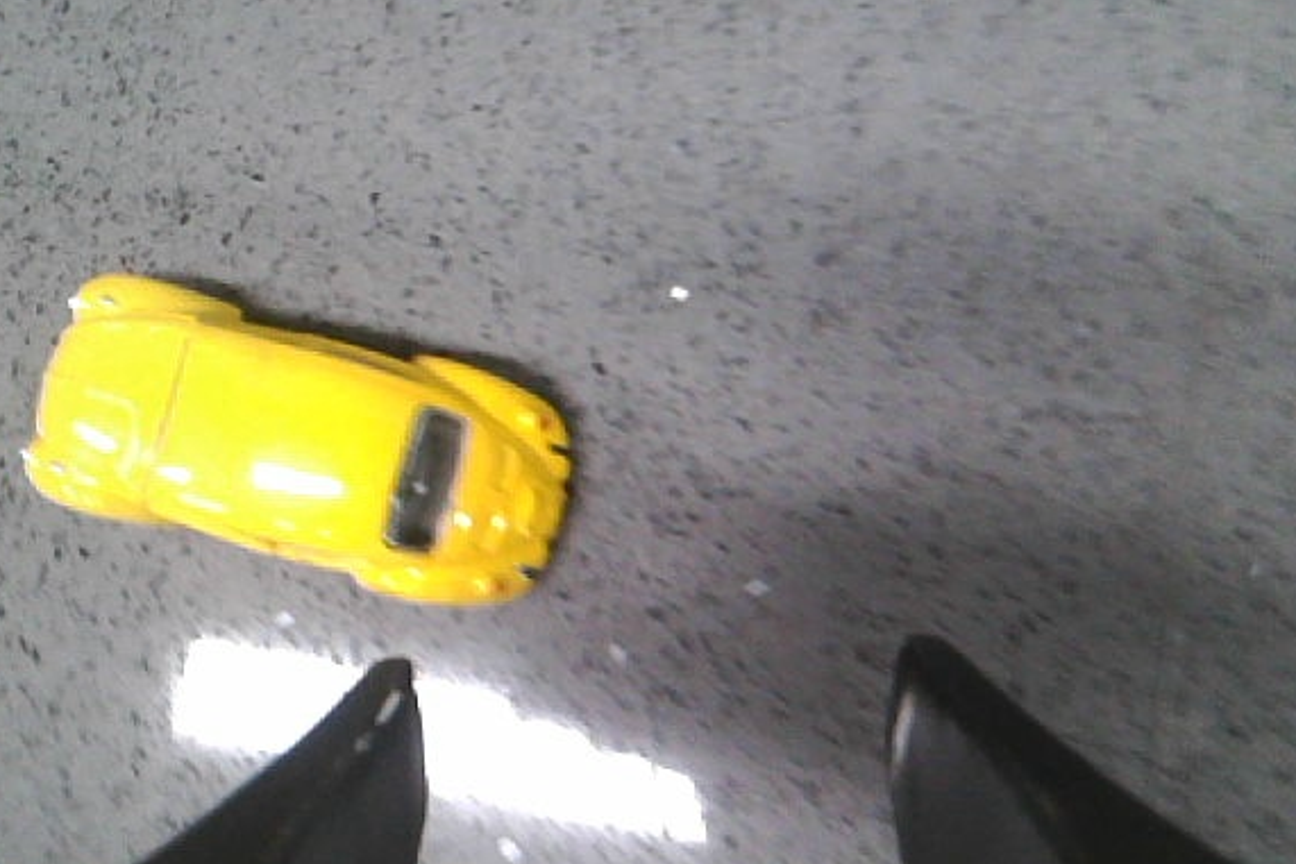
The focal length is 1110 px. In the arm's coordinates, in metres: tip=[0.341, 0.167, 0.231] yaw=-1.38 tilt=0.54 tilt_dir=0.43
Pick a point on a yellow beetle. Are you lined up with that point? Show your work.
Yellow beetle: pixel (409, 475)
Going straight down, the gripper lands at: (754, 673)
Offset right in the picture ≈ -0.059 m
Offset up in the picture ≈ 0.038 m
Picture right, in the arm's axes = (cos(yaw), sin(yaw)) = (cos(-1.38), sin(-1.38)) = (0.190, -0.982)
Picture up, in the arm's axes = (-sin(yaw), cos(yaw)) = (0.982, 0.190)
Move = offset right × picture right + offset up × picture up = -0.059 × (0.190, -0.982) + 0.038 × (0.982, 0.190) = (0.026, 0.065) m
Target = tip + move = (0.341, 0.167) + (0.026, 0.065) = (0.367, 0.232) m
Length of the move = √(0.026² + 0.065²) = 0.070 m
Lined up (within 0.02 m)? 0.070 ≥ 0.02, so no
